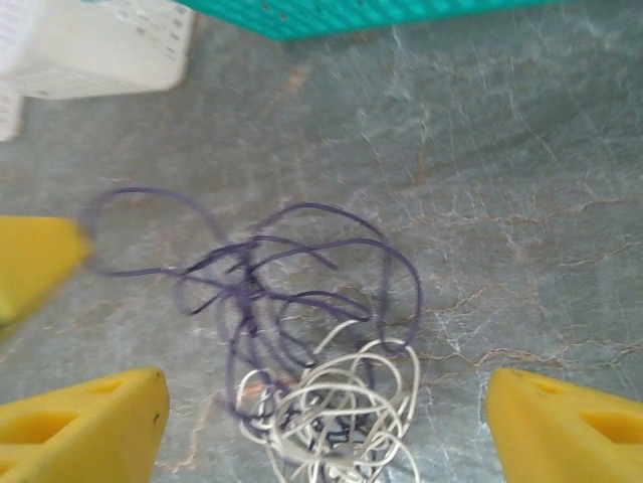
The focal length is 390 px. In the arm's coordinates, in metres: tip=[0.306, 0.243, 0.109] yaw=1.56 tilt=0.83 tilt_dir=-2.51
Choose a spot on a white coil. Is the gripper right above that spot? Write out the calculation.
White coil: pixel (337, 408)
Spot straight below the gripper: (441, 351)
Offset right in the picture: about -0.049 m
Offset up in the picture: about -0.029 m
Picture right, in the arm's axes = (cos(yaw), sin(yaw)) = (cos(1.56), sin(1.56)) = (0.011, 1.000)
Picture up, in the arm's axes = (-sin(yaw), cos(yaw)) = (-1.000, 0.011)
Move = offset right * picture right + offset up * picture up = -0.049 * (0.011, 1.000) + (-0.029) * (-1.000, 0.011) = (0.028, -0.049) m
Goal = tip + move = (0.306, 0.243) + (0.028, -0.049) = (0.334, 0.194) m
Length of the move = sqrt(0.028^2 + (-0.049)^2) = 0.056 m
Lined up (within 0.02 m)? 0.056 >= 0.02, so no
